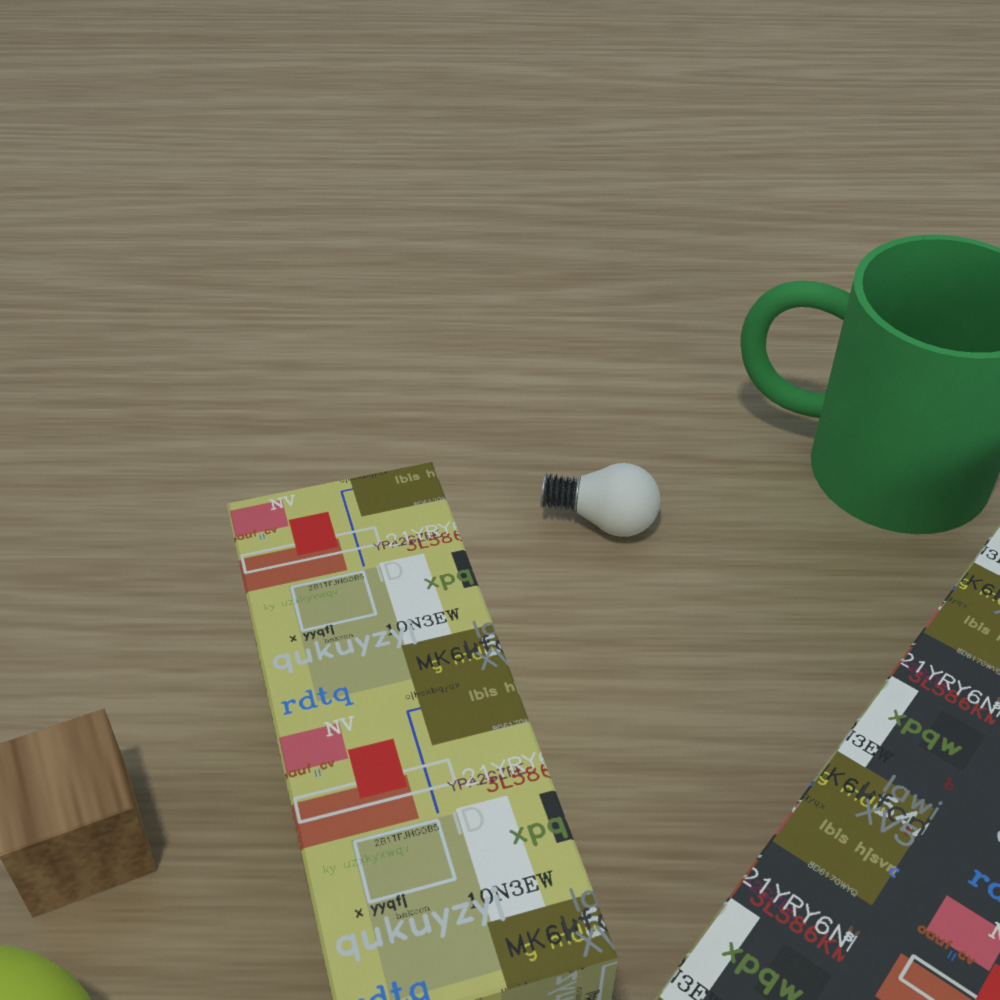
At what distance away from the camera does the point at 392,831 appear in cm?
31.7

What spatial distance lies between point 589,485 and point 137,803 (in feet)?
0.635

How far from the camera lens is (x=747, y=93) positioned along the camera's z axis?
73.2cm

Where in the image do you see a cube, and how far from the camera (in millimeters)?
(69, 814), 376 millimeters

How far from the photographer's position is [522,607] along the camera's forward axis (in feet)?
1.566

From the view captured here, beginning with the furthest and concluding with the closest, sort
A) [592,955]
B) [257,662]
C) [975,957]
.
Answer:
1. [257,662]
2. [975,957]
3. [592,955]

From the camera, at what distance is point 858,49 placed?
2.519ft

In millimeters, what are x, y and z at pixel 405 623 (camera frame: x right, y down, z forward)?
(-26, 34, 361)

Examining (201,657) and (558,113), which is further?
(558,113)

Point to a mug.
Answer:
(898,389)

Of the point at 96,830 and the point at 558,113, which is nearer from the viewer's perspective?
the point at 96,830

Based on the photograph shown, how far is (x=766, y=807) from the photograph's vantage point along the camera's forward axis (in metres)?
0.421

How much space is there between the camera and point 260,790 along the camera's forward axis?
1.393 feet

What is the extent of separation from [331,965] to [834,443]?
0.961ft

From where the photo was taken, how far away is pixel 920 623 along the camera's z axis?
47.3 centimetres

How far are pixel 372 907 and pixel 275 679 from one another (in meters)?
0.071

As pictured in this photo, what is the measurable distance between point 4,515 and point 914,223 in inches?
17.39

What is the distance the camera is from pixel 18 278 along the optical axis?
611 millimetres

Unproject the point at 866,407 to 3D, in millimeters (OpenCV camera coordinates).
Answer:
(132, -33, 475)
